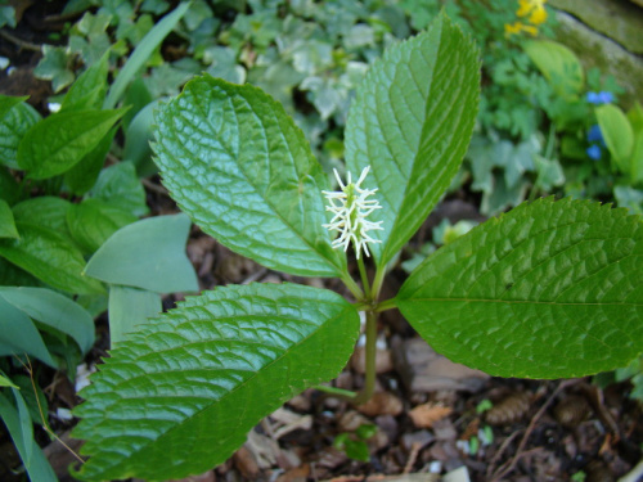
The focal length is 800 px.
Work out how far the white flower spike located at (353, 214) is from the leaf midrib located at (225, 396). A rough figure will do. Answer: ~9 cm
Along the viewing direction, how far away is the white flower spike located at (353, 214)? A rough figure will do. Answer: ~34 cm
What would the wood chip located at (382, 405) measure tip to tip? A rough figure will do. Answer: ~3 cm
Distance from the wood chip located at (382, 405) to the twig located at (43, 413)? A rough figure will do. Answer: ~20 cm
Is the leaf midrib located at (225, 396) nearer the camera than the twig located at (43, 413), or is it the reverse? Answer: the leaf midrib
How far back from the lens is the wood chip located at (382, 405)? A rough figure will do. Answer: ~51 cm
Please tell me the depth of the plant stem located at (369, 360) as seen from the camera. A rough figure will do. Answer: ~42 cm
